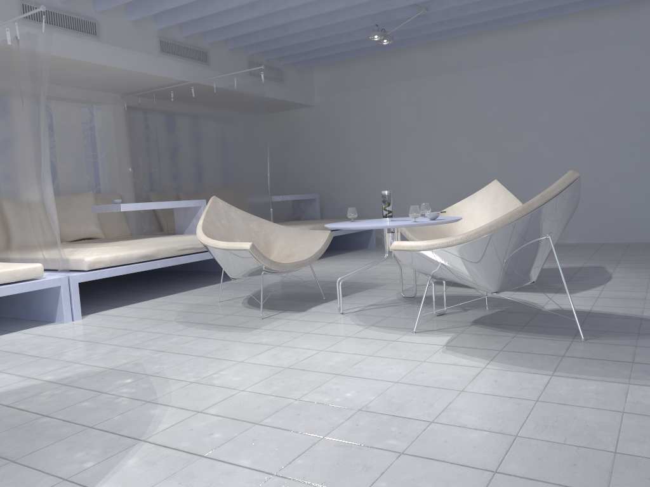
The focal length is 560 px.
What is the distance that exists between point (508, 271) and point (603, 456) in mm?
1203

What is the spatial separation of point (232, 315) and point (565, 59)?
4.99 meters

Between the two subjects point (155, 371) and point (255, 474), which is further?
point (155, 371)

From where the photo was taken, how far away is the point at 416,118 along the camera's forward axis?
7293 millimetres

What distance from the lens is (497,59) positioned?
22.0 feet

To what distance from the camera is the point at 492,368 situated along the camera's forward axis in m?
2.20

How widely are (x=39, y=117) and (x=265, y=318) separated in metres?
1.98

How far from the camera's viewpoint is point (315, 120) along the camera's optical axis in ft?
26.5

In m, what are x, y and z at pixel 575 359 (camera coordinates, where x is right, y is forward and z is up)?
(1.00, 2.25, -0.46)

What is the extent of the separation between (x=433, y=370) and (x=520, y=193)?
501 cm

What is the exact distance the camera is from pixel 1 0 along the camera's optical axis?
4.28 meters

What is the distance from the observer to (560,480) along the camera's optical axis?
1339mm

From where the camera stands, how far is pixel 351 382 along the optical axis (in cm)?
213

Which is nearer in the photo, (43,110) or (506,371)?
(506,371)

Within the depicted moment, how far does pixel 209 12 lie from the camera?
519cm

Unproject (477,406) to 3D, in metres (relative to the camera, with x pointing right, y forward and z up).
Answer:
(0.49, 1.82, -0.53)

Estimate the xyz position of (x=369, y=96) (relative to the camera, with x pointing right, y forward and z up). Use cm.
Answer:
(60, 761, 199)

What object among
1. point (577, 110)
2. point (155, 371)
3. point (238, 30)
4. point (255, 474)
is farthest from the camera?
point (577, 110)

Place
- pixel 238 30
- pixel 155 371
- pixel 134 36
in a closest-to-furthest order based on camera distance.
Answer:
pixel 155 371
pixel 134 36
pixel 238 30

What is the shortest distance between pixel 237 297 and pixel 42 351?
151 centimetres

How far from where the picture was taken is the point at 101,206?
506 cm

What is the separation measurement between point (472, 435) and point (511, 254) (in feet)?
3.63

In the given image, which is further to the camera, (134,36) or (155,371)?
(134,36)
